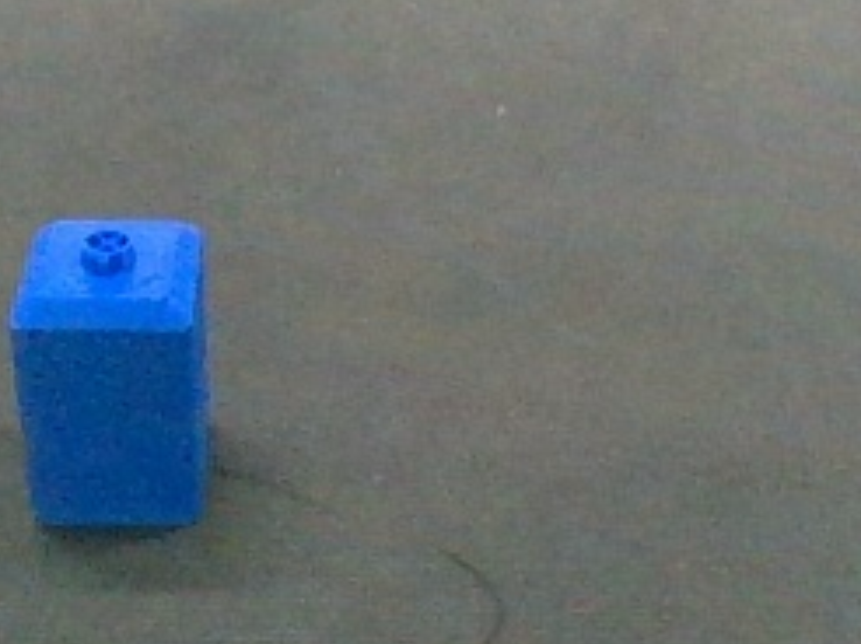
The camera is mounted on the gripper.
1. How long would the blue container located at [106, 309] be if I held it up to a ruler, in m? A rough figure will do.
0.08 m
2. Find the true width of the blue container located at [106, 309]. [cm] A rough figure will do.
5 cm
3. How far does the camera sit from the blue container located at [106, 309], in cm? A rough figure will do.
35 cm
